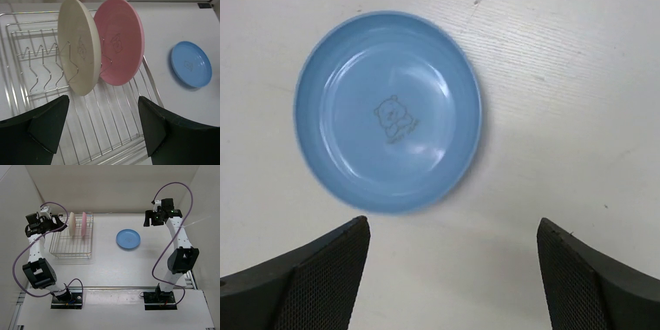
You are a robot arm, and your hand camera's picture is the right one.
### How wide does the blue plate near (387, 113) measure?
Close to 19.6 cm.

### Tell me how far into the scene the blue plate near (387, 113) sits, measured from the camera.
Approximately 35.9 cm.

